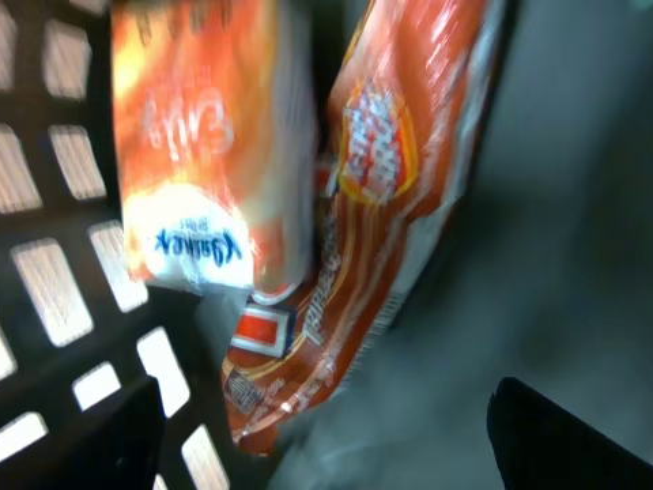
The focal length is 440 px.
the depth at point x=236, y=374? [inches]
5.1

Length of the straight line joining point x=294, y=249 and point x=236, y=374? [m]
0.043

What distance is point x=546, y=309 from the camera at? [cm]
13.2

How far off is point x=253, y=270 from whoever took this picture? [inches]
4.5

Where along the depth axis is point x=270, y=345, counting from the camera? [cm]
12.6

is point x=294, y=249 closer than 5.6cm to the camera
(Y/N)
N

